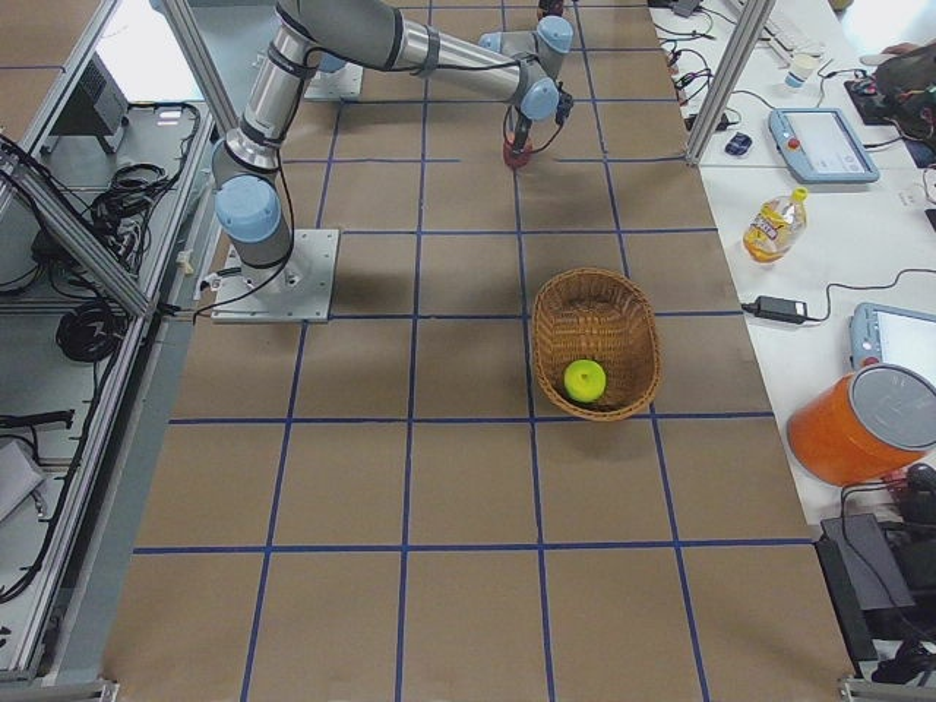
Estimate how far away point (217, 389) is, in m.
1.09
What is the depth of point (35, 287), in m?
2.01
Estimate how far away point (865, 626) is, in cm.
88.1
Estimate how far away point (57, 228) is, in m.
1.58
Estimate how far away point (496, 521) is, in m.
0.97
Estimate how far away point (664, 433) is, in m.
1.04
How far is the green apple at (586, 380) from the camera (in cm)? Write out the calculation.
True size ≈ 7.6 cm
Edge pixels: (565, 380), (606, 380)
Apparent size = 606 - 565 = 41 px
Focal length ≈ 540 px
Distance = focal length · true size / apparent size = 540 · 7.6 / 41 = 100.1 cm
